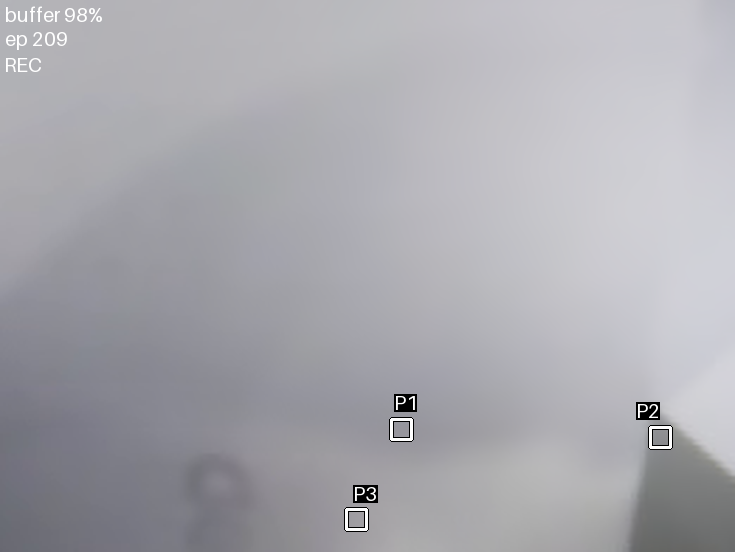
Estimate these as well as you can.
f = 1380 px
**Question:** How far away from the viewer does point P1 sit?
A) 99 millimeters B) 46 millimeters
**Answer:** A

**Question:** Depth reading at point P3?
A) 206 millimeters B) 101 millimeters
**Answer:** B

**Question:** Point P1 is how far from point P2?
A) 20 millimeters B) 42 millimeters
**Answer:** A

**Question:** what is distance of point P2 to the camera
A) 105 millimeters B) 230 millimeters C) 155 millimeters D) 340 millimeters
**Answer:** A

